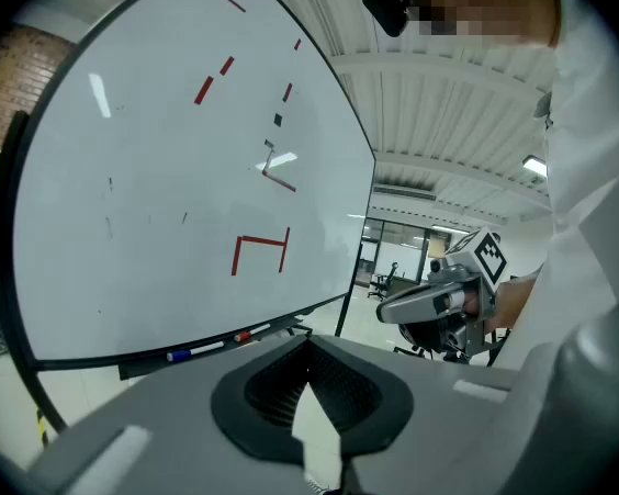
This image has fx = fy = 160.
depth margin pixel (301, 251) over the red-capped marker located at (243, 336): 6.6 inches
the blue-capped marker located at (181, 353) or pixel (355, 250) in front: the blue-capped marker located at (181, 353)
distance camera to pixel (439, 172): 85.2 inches
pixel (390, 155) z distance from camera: 91.5 inches
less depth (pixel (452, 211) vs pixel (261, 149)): pixel (261, 149)
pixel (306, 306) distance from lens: 23.4 inches
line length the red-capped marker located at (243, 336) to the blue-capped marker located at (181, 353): 5.6 inches
